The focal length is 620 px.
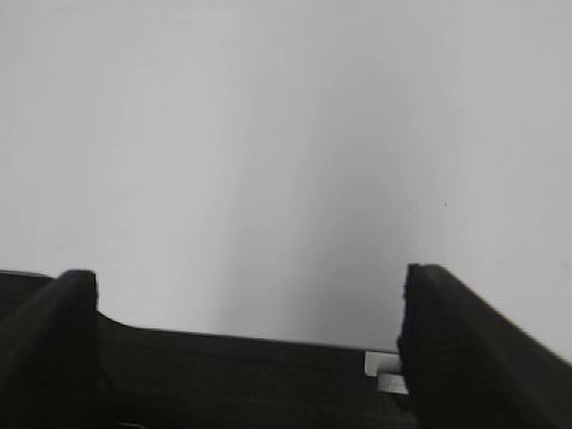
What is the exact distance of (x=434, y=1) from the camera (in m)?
0.405

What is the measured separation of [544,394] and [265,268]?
0.932 ft

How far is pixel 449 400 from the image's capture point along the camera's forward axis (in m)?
0.102

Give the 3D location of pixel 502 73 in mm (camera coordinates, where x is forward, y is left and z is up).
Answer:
(395, -136, 89)

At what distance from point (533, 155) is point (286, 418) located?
0.798m

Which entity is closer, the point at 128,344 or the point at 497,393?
the point at 497,393

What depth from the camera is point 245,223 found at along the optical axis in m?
0.365

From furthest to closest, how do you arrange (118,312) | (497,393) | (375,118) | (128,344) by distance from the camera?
(128,344), (375,118), (118,312), (497,393)

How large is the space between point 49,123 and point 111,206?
0.219 ft

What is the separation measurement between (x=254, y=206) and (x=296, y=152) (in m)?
0.043

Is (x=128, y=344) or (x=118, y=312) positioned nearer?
(x=118, y=312)

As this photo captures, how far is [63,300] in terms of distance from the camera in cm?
10.1

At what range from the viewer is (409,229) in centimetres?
36.9

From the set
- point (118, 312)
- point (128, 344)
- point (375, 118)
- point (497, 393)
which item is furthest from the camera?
point (128, 344)

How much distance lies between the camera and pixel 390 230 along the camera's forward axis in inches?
14.48

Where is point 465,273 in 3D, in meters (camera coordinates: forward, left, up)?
(0.364, -0.103, -0.034)

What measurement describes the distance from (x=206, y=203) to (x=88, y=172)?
2.91 inches

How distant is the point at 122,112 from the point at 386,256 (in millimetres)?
183

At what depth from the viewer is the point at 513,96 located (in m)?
0.391

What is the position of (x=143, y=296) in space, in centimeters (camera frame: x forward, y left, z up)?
(35.2, 8.1, -4.7)

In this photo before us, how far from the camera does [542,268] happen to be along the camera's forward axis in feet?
1.203

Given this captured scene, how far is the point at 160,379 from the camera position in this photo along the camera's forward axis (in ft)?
3.527

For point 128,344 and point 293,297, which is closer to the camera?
point 293,297
